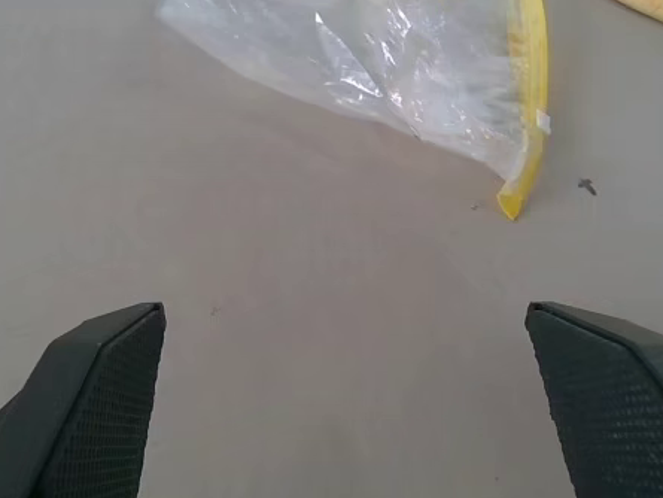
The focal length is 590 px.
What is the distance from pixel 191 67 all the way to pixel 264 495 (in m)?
0.15

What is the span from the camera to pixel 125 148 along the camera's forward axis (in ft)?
0.59

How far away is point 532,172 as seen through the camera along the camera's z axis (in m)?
0.21

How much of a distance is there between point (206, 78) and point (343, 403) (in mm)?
131

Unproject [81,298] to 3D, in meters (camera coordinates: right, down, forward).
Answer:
(-0.061, 0.012, 0.138)

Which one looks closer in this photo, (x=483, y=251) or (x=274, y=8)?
(x=483, y=251)

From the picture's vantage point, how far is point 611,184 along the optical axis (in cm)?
21.7

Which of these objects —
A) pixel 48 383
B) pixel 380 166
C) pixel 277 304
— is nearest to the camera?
pixel 48 383

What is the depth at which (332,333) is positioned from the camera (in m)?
0.15

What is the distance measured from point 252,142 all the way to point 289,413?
97 millimetres

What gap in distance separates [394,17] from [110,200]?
0.474ft

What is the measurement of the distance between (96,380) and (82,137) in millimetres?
132

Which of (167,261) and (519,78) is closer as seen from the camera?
(167,261)

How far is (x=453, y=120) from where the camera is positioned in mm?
221

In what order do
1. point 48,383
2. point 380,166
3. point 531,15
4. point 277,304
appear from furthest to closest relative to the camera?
point 531,15, point 380,166, point 277,304, point 48,383

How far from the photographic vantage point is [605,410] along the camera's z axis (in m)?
0.08

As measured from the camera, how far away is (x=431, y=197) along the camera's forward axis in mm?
194

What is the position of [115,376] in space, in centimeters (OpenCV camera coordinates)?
(-2.8, 1.7, 7.4)

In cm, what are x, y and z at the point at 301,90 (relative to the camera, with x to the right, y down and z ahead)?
(-1.1, -5.7, 21.5)

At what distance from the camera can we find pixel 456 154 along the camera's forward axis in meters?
0.21

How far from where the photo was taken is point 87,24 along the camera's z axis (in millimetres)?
218

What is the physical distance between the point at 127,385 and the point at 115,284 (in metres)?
0.07
